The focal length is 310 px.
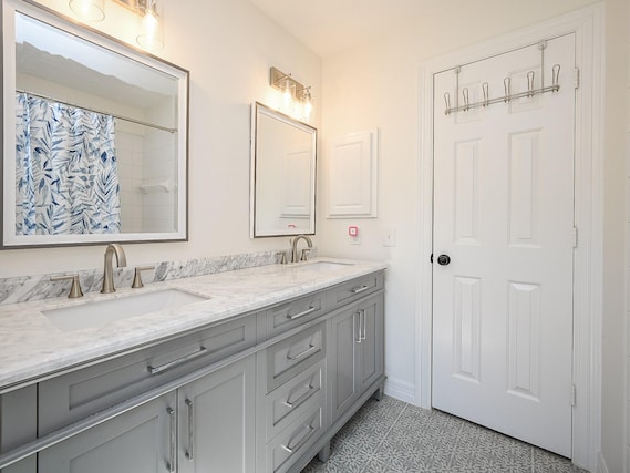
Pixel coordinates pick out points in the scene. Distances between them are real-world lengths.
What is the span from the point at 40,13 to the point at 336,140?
1.86m

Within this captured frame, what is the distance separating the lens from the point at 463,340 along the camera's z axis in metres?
1.99

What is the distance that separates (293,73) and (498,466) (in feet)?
8.92

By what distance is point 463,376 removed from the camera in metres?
2.00

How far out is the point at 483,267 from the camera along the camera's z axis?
1.92 m

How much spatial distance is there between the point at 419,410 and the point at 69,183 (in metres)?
2.35

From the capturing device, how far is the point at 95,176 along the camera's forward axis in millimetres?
1257

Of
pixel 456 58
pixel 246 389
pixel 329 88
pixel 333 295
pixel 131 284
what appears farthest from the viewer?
pixel 329 88

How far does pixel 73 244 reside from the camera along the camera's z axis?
3.86 ft

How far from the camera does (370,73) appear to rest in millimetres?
2359

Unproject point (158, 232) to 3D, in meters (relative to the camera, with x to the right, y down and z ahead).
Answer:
(-0.76, -0.02, 1.46)

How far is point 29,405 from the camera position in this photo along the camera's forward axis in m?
0.63

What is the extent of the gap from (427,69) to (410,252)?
1.24 meters

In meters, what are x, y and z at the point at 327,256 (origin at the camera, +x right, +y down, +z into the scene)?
(0.10, 0.17, 2.58)

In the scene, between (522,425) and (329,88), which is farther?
(329,88)

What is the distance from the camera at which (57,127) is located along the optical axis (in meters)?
1.13

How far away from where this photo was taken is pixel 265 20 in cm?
204

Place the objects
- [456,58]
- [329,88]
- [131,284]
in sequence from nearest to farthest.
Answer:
[131,284]
[456,58]
[329,88]

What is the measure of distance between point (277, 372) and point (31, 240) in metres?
1.06

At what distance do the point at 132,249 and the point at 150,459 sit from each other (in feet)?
2.83

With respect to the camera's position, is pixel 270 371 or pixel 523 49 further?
pixel 523 49

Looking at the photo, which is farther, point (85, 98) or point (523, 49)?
point (523, 49)

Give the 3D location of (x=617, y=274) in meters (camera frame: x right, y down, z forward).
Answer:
(1.42, 0.18, 1.53)
